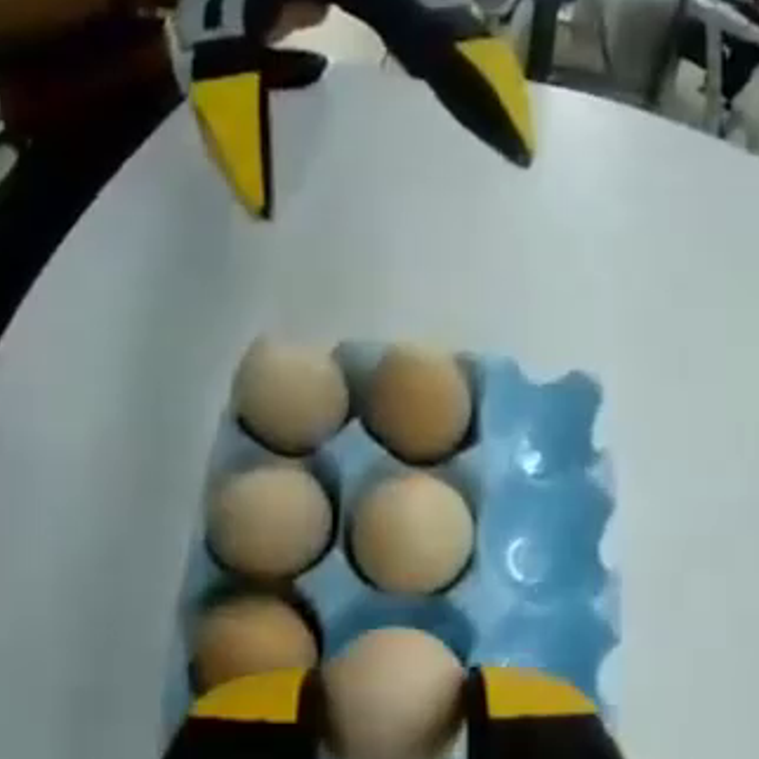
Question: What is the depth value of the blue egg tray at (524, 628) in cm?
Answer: 15.1cm from the camera.

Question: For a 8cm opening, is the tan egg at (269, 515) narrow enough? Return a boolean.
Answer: true

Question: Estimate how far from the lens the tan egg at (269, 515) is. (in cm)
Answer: Maybe 14.4cm.

